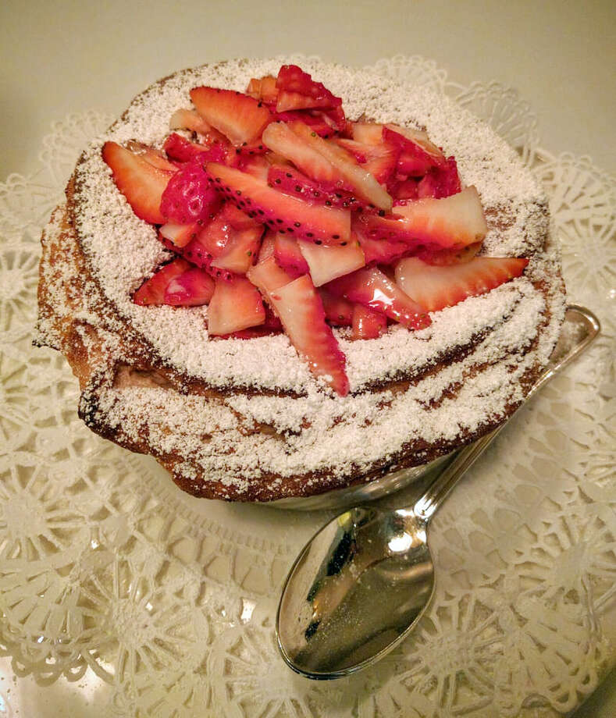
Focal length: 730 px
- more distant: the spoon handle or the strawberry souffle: the spoon handle
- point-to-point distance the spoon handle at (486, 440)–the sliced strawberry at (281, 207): 99 mm
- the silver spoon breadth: 38 mm
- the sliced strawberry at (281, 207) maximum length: 41 mm
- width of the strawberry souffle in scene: 147 mm
